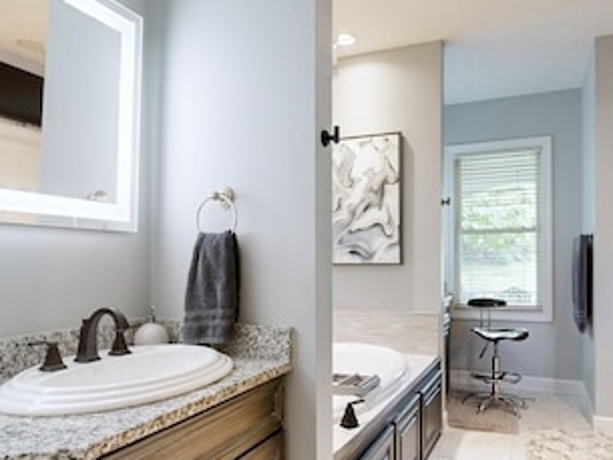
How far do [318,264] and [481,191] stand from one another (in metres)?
3.48

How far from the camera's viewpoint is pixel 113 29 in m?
1.66

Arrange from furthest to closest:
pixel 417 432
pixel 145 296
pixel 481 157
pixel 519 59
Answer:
1. pixel 481 157
2. pixel 519 59
3. pixel 417 432
4. pixel 145 296

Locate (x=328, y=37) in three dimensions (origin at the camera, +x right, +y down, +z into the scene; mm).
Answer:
(83, -636, 1564)

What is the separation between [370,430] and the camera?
74.6 inches

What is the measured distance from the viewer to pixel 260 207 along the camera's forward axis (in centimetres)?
150

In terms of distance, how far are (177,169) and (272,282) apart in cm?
55

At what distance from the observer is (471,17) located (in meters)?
3.01

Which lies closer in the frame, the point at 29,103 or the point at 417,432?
the point at 29,103

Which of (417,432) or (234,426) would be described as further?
(417,432)

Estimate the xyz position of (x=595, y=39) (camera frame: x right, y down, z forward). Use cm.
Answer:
(207, -134, 320)

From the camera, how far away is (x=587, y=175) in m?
3.52

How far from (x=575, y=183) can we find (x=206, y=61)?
3.67 metres

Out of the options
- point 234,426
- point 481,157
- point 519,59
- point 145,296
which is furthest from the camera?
point 481,157

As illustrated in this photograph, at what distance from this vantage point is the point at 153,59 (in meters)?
1.75

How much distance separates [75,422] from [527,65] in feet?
13.0

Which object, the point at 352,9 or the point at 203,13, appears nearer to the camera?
the point at 203,13

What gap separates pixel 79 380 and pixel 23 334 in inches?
11.1

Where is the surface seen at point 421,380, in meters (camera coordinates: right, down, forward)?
(0.69, 0.90, 2.60)

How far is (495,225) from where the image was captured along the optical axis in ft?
14.2

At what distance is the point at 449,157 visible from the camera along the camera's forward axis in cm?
456

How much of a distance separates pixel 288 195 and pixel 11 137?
2.61 ft

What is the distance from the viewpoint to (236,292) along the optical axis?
4.84 ft
